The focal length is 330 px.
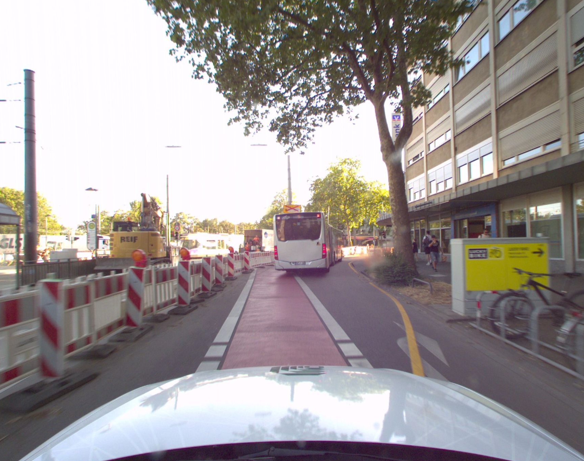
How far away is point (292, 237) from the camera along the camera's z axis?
1519cm

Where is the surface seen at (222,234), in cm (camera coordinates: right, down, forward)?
(-981, 56, 4672)

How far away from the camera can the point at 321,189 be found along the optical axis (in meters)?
47.4

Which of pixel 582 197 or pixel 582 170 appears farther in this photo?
pixel 582 197

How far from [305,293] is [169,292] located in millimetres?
4282

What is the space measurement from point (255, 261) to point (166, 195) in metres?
15.1

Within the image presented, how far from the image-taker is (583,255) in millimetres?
11028

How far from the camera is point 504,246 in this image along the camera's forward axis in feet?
21.3

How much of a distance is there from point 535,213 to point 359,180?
3472 centimetres

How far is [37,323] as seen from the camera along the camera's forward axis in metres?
3.66

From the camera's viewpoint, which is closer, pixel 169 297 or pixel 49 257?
pixel 169 297

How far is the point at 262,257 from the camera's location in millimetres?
22556

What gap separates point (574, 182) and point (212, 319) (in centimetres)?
1240

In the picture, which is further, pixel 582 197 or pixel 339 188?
pixel 339 188

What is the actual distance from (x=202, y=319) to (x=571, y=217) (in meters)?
12.3

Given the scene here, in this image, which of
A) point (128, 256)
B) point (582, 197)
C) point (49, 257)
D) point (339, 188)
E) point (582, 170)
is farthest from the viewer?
point (339, 188)

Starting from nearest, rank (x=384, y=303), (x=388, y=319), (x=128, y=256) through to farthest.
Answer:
1. (x=388, y=319)
2. (x=384, y=303)
3. (x=128, y=256)

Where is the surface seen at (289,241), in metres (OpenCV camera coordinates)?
(-0.11, 0.50, 15.25)

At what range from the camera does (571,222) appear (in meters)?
11.2

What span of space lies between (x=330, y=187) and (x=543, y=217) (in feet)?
109

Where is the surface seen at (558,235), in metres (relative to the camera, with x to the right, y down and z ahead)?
(9.83, 0.20, 12.14)

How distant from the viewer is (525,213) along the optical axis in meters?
13.8

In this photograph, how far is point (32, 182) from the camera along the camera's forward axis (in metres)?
12.7
